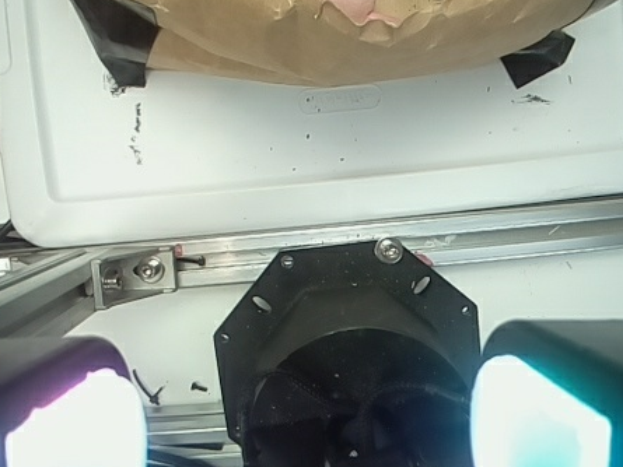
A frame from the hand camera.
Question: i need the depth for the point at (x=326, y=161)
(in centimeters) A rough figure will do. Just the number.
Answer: 26

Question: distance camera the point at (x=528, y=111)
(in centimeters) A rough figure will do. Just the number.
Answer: 26

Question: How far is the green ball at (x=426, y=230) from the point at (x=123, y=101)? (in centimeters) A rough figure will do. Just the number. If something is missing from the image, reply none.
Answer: none

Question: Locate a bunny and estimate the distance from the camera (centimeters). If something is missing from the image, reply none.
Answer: none

